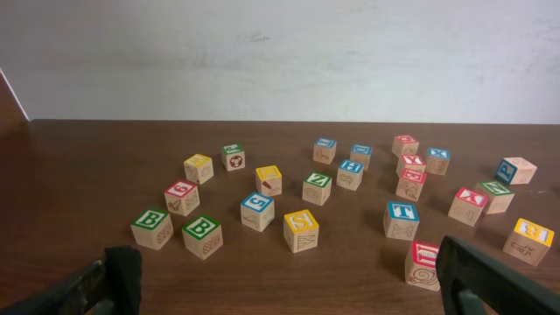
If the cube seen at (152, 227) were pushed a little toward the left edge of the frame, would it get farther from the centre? Yes.
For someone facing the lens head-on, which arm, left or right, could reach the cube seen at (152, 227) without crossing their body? Right.
